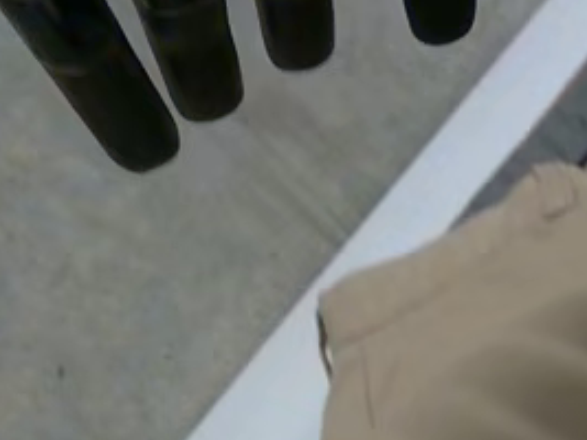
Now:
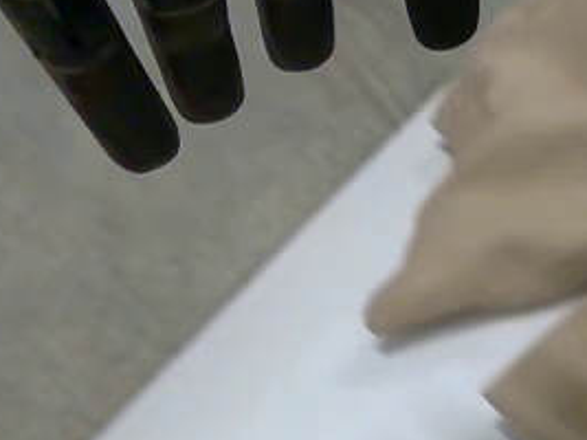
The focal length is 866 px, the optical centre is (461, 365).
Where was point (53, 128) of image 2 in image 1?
[3, 290]
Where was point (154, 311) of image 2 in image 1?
out of view
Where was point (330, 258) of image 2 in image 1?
[278, 384]
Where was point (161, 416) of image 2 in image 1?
out of view
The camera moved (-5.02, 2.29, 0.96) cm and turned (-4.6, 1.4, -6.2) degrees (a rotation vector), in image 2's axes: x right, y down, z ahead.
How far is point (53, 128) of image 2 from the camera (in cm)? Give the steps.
In image 1: (3, 290)
Lens distortion: small
Without the rotation = (3, 290) rotated by (4.6, -1.4, 6.2) degrees = (-16, 166)
Parallax in x = -16 - 53 = -69 px
Pixels from centre = -16 - 461 = -477 px
Depth = (focal length · move right - pixels from centre · move ahead) / parallax = (866 · (-5.02) - (-477) · 0.96) / (-69) = (-4347.32 - (-457.92)) / (-69) = -3889.4 / (-69) = 56.4 cm
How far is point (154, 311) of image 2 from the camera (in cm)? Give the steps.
In image 1: out of view, so can't triangulate
Estimated depth ≈ 62.1 cm
